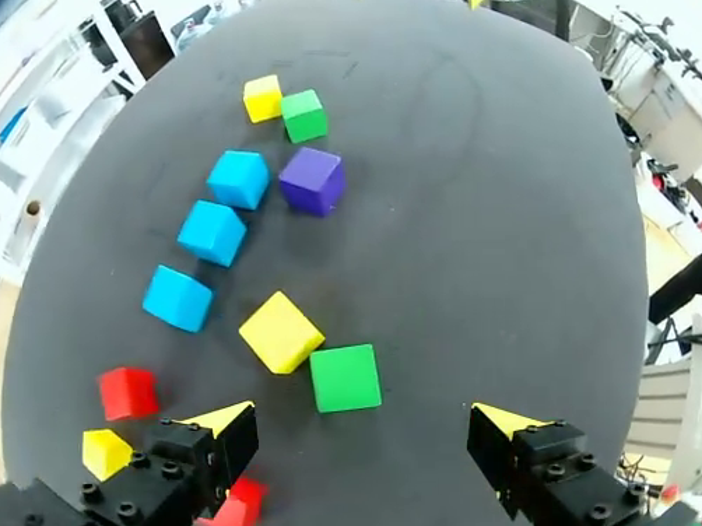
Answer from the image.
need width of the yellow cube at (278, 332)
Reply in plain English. Probably around 0.035 m.
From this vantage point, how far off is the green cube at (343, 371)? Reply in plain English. Approximately 0.137 m.
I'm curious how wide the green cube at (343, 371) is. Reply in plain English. Close to 0.030 m.
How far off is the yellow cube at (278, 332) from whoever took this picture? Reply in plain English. Its depth is about 0.142 m.
